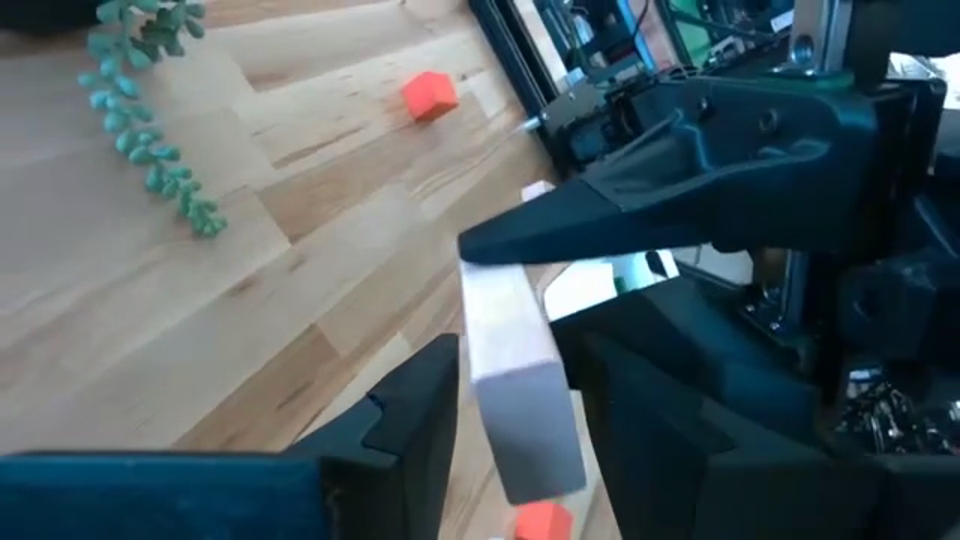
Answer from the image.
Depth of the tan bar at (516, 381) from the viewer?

8.2 centimeters

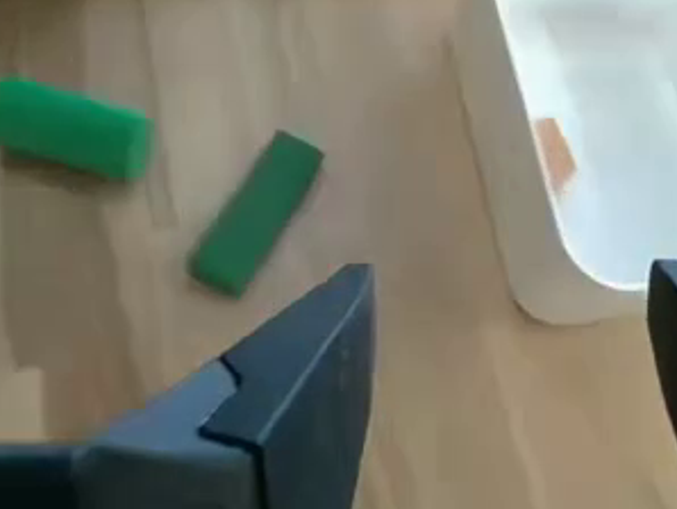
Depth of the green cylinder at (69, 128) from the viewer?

30.6 centimeters

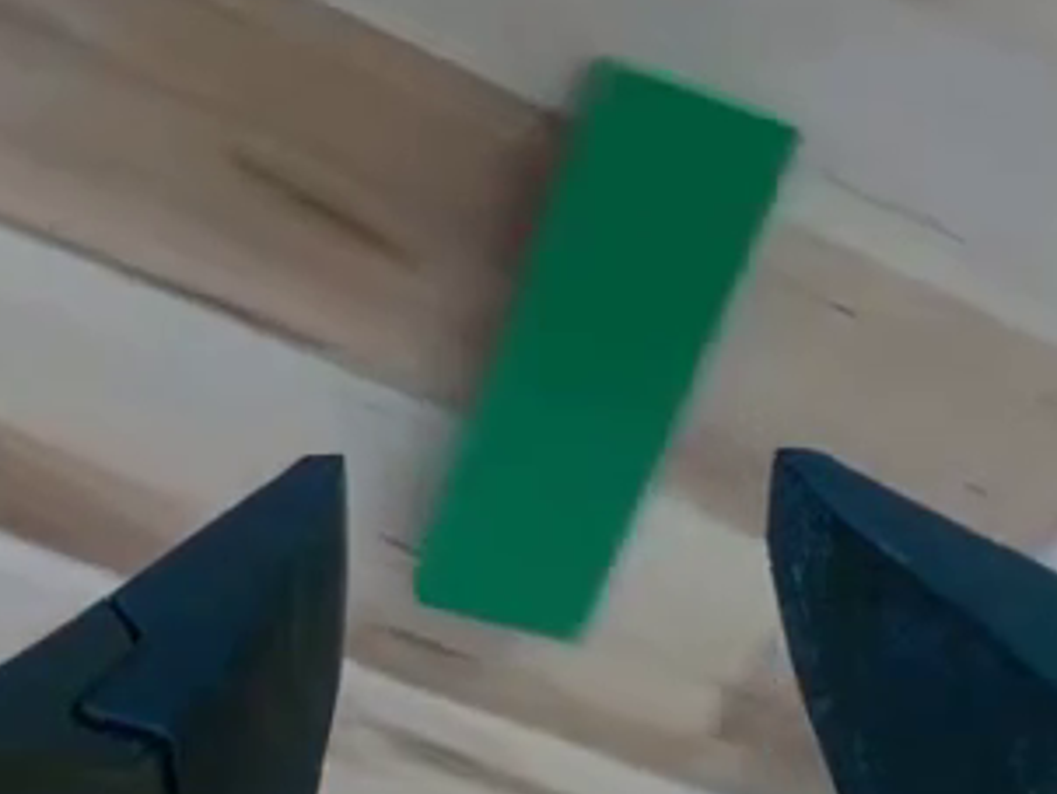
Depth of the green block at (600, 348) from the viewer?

14.8 centimeters

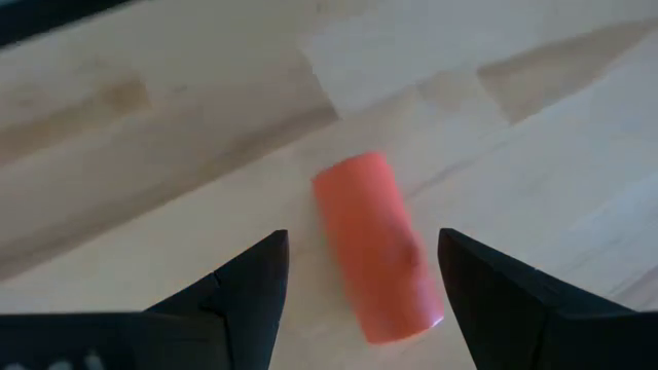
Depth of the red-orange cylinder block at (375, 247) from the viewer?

12.6 centimeters

